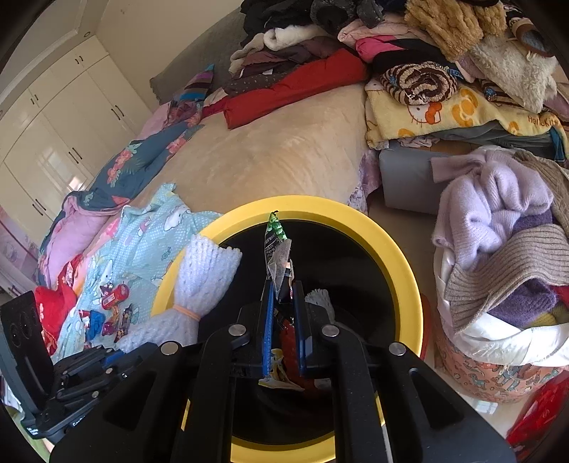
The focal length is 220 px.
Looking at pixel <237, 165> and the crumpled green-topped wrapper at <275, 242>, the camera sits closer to the crumpled green-topped wrapper at <275, 242>.
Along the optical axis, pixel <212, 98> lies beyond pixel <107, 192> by 37.1 centimeters.
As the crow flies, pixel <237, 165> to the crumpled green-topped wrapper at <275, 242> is 36.9 centimeters.
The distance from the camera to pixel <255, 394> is 27.2 centimeters.
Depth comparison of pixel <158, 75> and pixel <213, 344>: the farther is pixel <158, 75>.
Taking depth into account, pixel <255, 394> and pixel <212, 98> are 156.0 centimeters apart.
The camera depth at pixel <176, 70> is 135.0 centimeters.
